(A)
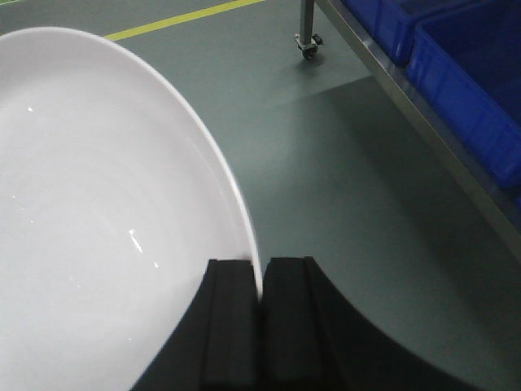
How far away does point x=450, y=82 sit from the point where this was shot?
About 94.9 centimetres from the camera.

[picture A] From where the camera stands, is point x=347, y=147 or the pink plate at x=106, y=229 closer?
the pink plate at x=106, y=229

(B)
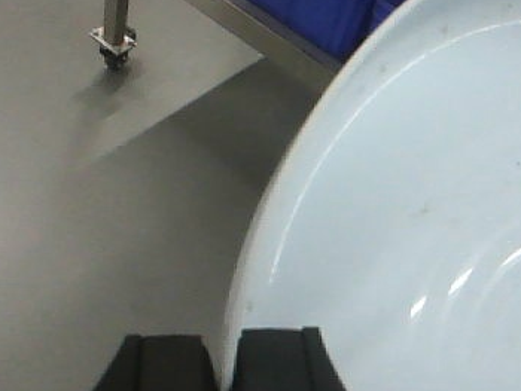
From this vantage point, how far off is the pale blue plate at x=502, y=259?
Estimated at 17.3 centimetres.

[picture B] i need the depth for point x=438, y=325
About 16.6 centimetres.

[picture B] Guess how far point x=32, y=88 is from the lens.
Estimated at 161.8 centimetres.

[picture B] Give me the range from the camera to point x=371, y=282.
16.0 centimetres or so.

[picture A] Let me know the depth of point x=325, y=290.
Looks like 9.7 centimetres.

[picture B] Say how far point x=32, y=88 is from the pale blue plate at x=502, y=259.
Around 157.2 centimetres, point to point.

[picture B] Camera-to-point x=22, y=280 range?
Looks like 128.3 centimetres.

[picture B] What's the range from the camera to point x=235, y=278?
The camera is 12.8 centimetres from point x=235, y=278.

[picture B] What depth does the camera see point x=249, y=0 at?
144.7 centimetres or so.

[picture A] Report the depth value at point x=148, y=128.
Looks like 16.5 centimetres.

